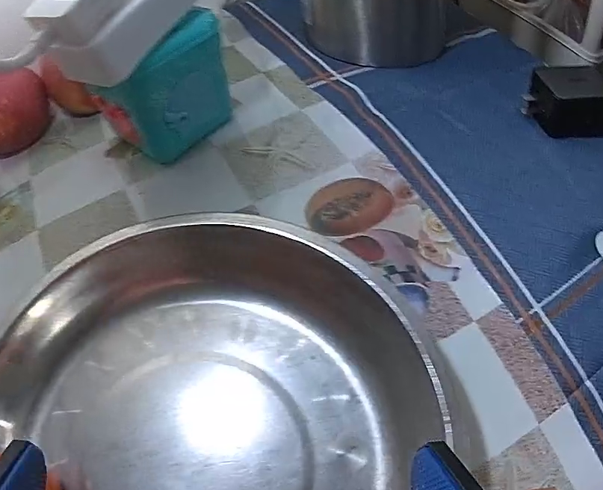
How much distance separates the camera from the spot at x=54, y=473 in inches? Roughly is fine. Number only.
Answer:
7
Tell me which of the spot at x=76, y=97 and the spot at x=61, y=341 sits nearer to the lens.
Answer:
spot at x=61, y=341
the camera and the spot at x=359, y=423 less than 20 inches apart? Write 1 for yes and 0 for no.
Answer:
1
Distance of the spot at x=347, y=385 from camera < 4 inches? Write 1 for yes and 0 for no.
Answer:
0
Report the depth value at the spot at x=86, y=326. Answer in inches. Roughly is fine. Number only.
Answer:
9
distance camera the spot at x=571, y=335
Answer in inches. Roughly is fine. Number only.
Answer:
8
